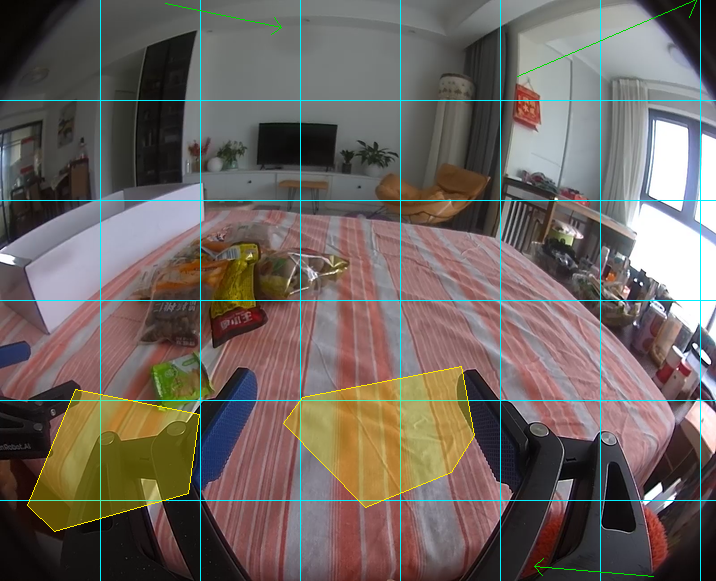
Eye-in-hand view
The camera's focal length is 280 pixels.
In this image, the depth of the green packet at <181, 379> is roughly 193 millimetres.
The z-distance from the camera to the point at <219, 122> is 2420 millimetres.
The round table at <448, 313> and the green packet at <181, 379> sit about 317 millimetres from each other.
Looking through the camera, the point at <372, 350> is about 277 millimetres away.
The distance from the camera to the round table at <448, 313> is 351 millimetres.
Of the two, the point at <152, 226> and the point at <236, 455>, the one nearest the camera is the point at <236, 455>.
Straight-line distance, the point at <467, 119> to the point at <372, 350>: 2941 millimetres.
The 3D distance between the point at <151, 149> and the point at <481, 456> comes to 3933 millimetres.
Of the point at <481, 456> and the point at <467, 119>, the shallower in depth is the point at <481, 456>.
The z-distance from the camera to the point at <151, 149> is 2357 millimetres.
